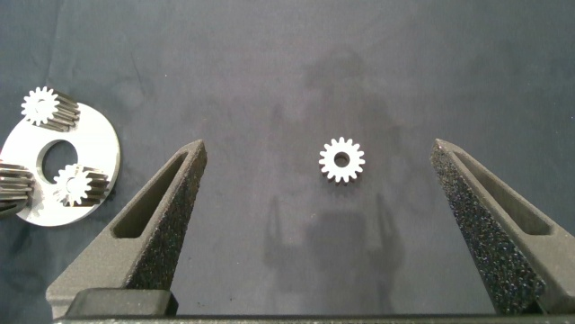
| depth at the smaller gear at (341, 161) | 28.4 centimeters. |
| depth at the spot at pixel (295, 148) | 30.1 centimeters. |
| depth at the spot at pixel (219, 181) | 30.4 centimeters. |
